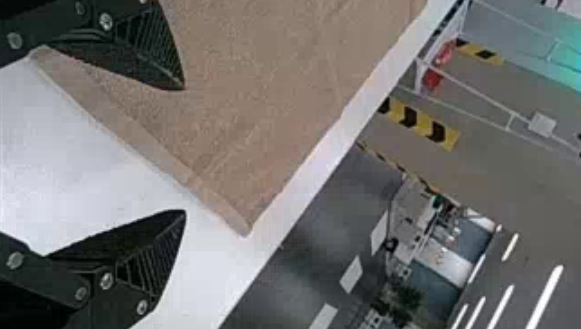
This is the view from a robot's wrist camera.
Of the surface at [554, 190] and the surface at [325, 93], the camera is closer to the surface at [325, 93].
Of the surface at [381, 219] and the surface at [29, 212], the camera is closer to the surface at [29, 212].
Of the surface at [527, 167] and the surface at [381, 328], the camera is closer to the surface at [527, 167].
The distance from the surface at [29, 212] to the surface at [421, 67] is 6.8 ft.
